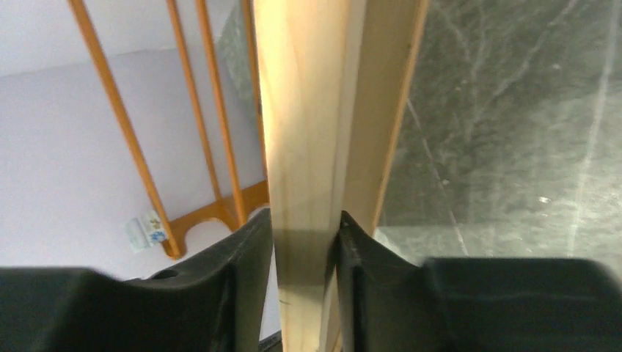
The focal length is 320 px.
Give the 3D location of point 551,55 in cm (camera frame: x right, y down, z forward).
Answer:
(20.3, -10.3, 27.3)

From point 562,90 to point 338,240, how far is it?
275 millimetres

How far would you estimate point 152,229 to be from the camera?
61.7 cm

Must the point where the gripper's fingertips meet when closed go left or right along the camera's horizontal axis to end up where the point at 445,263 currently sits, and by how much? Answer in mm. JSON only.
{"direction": "right", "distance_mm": 20}

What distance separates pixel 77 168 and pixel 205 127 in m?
0.281

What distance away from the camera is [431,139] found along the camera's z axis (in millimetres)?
406

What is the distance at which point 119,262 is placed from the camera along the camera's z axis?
2.192ft

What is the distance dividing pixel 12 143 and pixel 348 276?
792 mm

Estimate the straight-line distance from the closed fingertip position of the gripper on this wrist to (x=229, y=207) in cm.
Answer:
64.1

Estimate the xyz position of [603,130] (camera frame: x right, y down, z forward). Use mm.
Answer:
(241, -37, 264)

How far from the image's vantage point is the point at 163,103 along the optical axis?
75.6cm

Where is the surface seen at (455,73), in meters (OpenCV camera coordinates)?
(0.152, -0.111, 0.348)

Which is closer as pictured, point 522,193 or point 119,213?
point 522,193

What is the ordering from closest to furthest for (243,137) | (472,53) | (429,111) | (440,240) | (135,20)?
1. (472,53)
2. (429,111)
3. (440,240)
4. (135,20)
5. (243,137)

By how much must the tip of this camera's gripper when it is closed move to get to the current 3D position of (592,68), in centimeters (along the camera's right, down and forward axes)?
(22.9, -10.4, 10.5)

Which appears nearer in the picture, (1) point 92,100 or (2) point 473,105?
(2) point 473,105

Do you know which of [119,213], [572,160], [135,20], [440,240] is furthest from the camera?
[119,213]

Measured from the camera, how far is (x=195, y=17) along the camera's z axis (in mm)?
565

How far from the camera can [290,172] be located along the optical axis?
0.105 m

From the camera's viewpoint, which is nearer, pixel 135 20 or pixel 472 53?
pixel 472 53

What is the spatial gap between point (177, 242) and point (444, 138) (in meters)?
0.558

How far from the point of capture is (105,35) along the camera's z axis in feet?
2.031

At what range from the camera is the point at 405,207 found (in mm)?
492

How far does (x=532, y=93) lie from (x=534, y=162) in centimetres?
6.9

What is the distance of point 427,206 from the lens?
1.492 feet

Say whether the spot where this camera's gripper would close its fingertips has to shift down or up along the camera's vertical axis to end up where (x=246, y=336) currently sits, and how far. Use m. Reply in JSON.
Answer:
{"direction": "down", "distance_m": 0.030}

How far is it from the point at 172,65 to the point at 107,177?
0.308 metres
